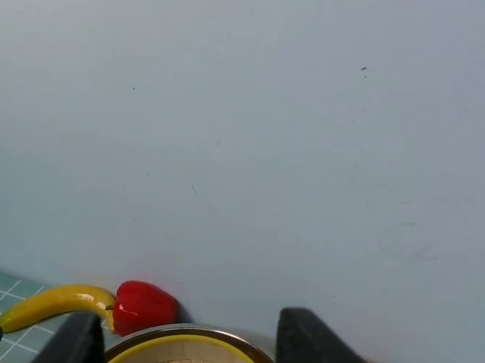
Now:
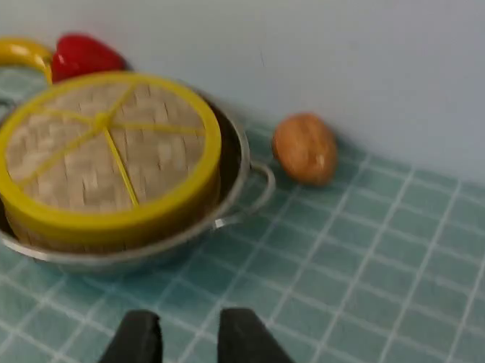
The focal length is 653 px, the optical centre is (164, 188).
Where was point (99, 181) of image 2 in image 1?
out of view
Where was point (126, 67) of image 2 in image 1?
[181, 311]
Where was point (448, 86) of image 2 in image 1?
[481, 335]
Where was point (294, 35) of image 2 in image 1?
[331, 289]
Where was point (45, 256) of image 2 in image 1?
out of view
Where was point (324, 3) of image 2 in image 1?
[355, 264]
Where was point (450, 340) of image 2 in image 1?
out of view
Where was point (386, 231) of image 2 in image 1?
out of view
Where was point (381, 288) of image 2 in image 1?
out of view
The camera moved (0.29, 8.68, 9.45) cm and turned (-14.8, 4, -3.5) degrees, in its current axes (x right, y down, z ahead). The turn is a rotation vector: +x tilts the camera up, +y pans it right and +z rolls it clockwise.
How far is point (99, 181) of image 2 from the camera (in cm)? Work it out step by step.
Same point in image 1: out of view, so can't triangulate
Depth by eye ~ 59.4 cm
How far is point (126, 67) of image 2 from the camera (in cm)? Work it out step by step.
Same point in image 1: (181, 311)
Lens distortion: small
With the camera's turn undone = (181, 311) rotated by (14.8, -4, 3.5) degrees = (133, 140)
Parallax in y = 140 - 67 = 73 px
Pixels from centre = 140 - 188 = -48 px
Depth = (focal length * move down - pixels from centre * move ahead) / parallax = (653 * 8.68 - (-48) * 9.45) / 73 = (5668.04 - (-453.6)) / 73 = 6121.64 / 73 = 83.9 cm
